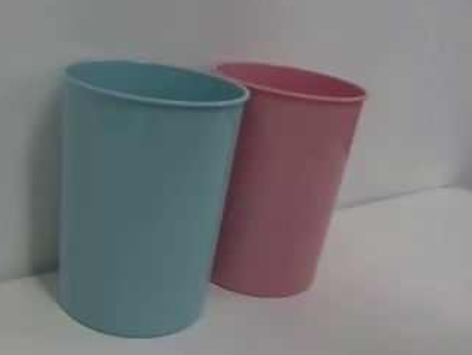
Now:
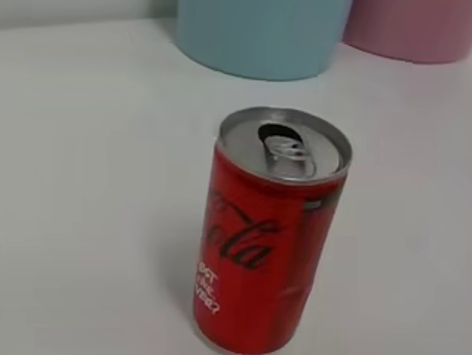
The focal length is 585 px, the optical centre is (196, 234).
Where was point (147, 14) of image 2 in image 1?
[30, 271]
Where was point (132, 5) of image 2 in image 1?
[16, 265]
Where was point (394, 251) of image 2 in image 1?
out of view
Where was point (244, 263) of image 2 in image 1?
out of view
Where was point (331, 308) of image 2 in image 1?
out of view
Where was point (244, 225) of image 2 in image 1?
out of view
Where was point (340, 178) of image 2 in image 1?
out of view
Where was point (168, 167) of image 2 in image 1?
out of view
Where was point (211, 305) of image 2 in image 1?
out of view
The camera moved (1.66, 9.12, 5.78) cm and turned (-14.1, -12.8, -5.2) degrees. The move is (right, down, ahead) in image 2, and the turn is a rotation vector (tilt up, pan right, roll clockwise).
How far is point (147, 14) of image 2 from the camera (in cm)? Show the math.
In image 1: (30, 271)
Lens distortion: small
Without the rotation = (30, 271) rotated by (14.1, 12.8, 5.2) degrees = (168, 118)
Disparity in y = 118 − 14 = 104 px
Pixels from centre = 118 − 234 = -116 px
Depth = (focal length × move down − pixels from centre × move ahead) ÷ disparity = (585 × 9.12 − (-116) × 5.78) ÷ 104 = (5335.2 − (-670.48)) ÷ 104 = 6005.68 ÷ 104 = 57.7 cm
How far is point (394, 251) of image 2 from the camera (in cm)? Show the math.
In image 1: out of view, so can't triangulate
Estimated depth ≈ 33.2 cm
